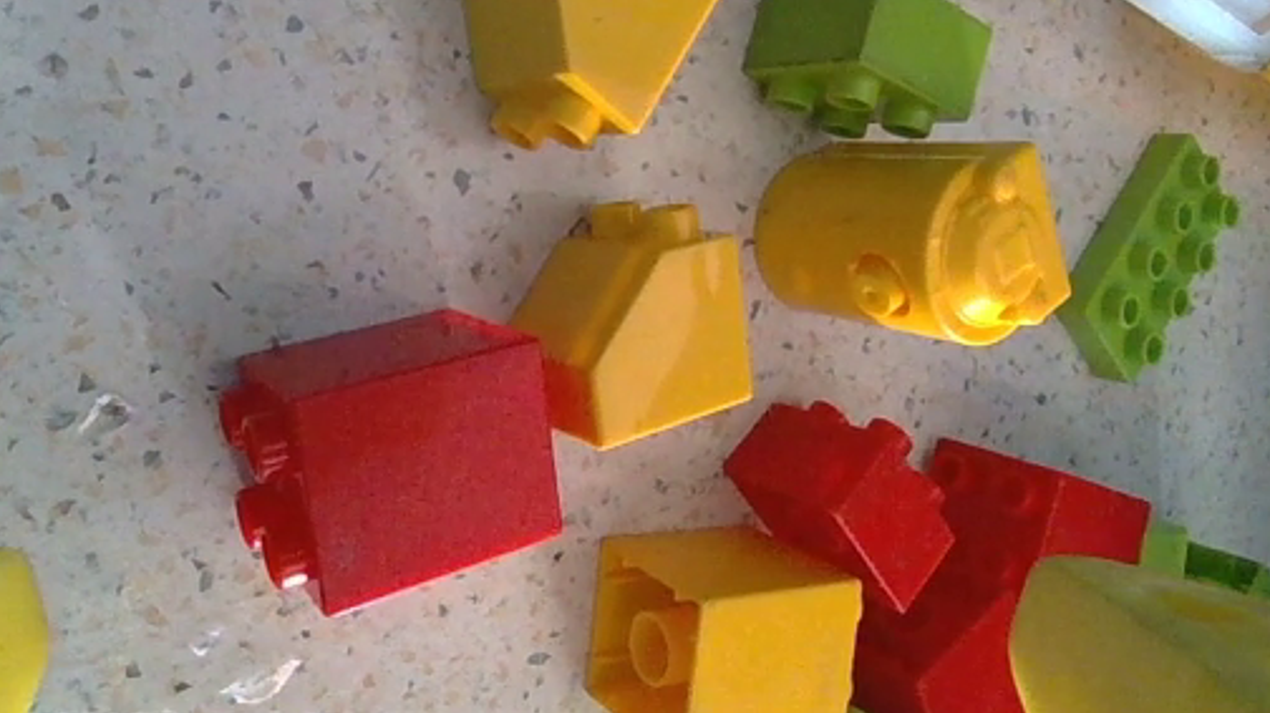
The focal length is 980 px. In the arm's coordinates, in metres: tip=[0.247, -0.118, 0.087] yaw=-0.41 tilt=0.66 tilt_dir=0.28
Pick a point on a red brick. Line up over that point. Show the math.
Red brick: pixel (399, 457)
Going straight down, the gripper lands at: (352, 473)
Gap right in the image ≈ 0.007 m
Gap up in the image ≈ 0.001 m
Image right, in the arm's axes = (cos(yaw), sin(yaw)) = (cos(-0.41), sin(-0.41)) = (0.917, -0.399)
Image up, in the arm's axes = (-sin(yaw), cos(yaw)) = (0.399, 0.917)
Move = gap right · image right + gap up · image up = 0.007 · (0.917, -0.399) + 0.001 · (0.399, 0.917) = (0.007, -0.002) m
New position = tip + move = (0.247, -0.118) + (0.007, -0.002) = (0.254, -0.120) m
Length of the move = √(0.007² + (-0.002)²) = 0.007 m
Already lined up (within 0.02 m)? 0.007 < 0.02, so yes
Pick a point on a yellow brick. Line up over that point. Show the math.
Yellow brick: pixel (726, 651)
Going straight down, the gripper lands at: (352, 473)
Gap right in the image ≈ 0.067 m
Gap up in the image ≈ -0.042 m
Image right, in the arm's axes = (cos(yaw), sin(yaw)) = (cos(-0.41), sin(-0.41)) = (0.917, -0.399)
Image up, in the arm's axes = (-sin(yaw), cos(yaw)) = (0.399, 0.917)
Move = gap right · image right + gap up · image up = 0.067 · (0.917, -0.399) + (-0.042) · (0.399, 0.917) = (0.045, -0.065) m
New position = tip + move = (0.247, -0.118) + (0.045, -0.065) = (0.292, -0.183) m
Length of the move = √(0.045² + (-0.065)²) = 0.079 m
Already lined up (within 0.02 m)? 0.079 ≥ 0.02, so no
